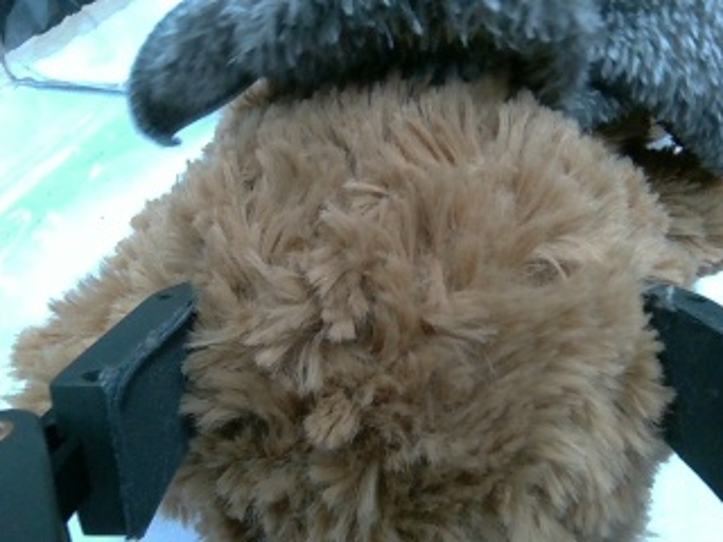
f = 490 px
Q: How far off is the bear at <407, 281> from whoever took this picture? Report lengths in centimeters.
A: About 7.4 centimeters
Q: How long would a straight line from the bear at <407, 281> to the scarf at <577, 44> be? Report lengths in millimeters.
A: About 52 millimeters
